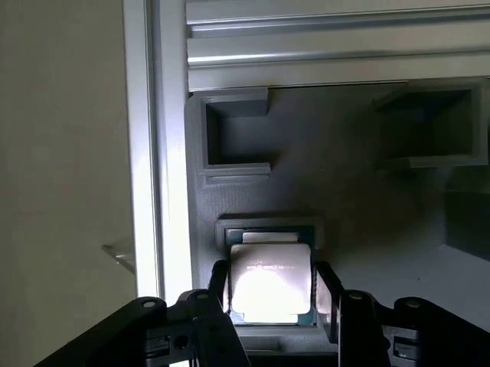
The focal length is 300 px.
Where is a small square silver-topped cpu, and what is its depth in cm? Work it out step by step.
Pixel: (269, 273)
Endpoints: (231, 282), (311, 282)
Size in the image = 311 - 231 = 80 px
Actual size: about 4.1 cm
Depth = focal length * actual size / size in the image = 300 * 4.1 / 80 = 15.4 cm
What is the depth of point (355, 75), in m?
0.17
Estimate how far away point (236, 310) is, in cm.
15.9
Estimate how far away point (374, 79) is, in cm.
17.0
